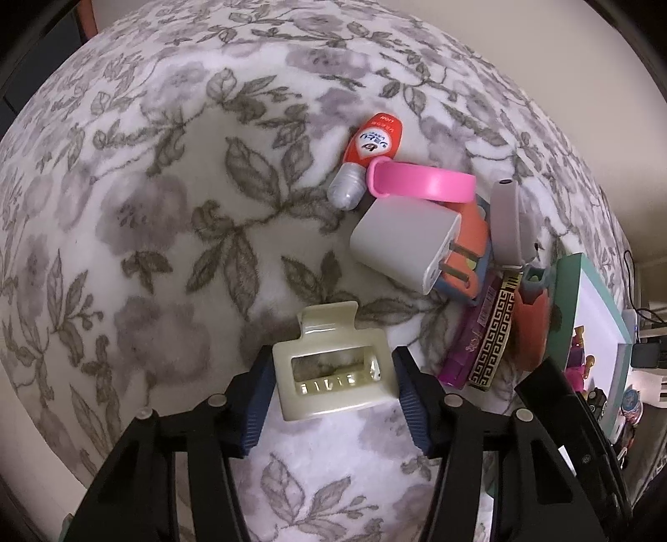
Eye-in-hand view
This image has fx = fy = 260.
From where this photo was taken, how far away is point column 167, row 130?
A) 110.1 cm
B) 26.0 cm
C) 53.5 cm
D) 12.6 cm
D) 12.6 cm
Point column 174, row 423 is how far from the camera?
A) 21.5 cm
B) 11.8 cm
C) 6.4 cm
C) 6.4 cm
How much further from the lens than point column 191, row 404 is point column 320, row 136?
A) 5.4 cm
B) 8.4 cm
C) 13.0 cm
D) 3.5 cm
D) 3.5 cm
